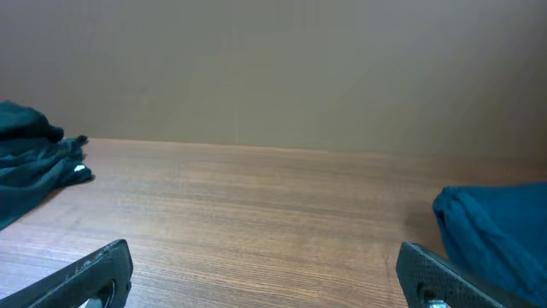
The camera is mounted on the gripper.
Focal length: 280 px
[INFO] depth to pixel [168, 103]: 25.9 inches
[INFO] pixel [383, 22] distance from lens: 19.6 inches
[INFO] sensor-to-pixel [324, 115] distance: 23.5 inches
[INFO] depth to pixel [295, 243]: 14.3 inches
